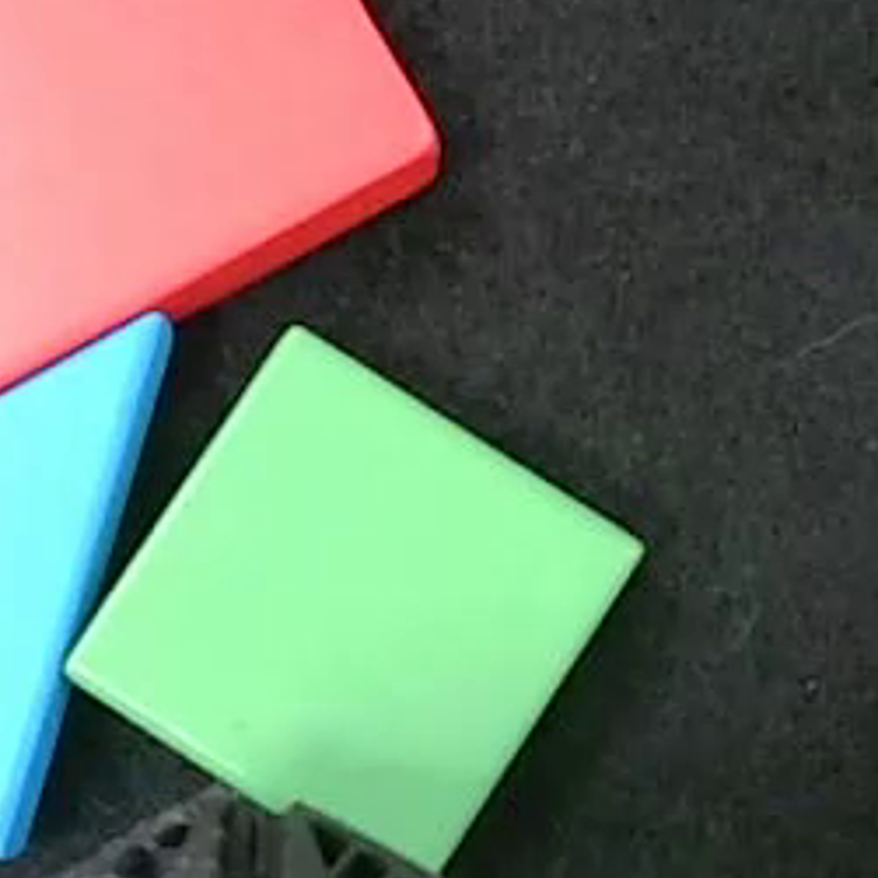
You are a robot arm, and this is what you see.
Would a coin placed midway between the green square and the red triangle be on the right of the red triangle in the photo? Answer in JSON.
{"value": "yes"}
After the wrist spins the camera half a turn around its viewing axis, where would the red triangle be relative to the green square: left or right? Answer in JSON.
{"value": "right"}
